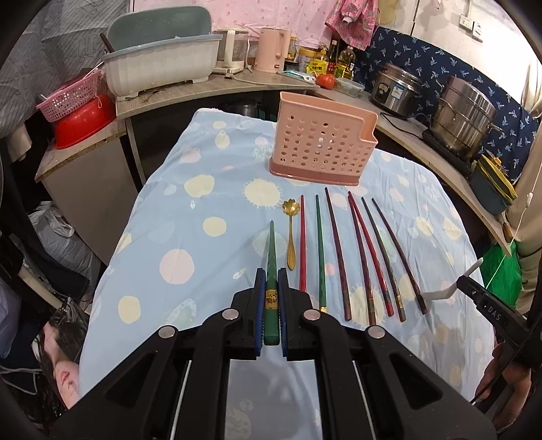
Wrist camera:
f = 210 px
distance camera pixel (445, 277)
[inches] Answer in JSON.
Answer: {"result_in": 10.9}
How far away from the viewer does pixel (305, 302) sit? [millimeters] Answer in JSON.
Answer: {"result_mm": 85}
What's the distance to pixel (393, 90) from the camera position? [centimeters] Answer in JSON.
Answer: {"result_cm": 73.6}
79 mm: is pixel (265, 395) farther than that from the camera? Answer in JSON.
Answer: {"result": true}
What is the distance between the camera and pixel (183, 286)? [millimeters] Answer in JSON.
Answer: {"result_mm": 222}
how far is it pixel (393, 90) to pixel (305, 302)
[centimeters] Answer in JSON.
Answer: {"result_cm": 109.2}
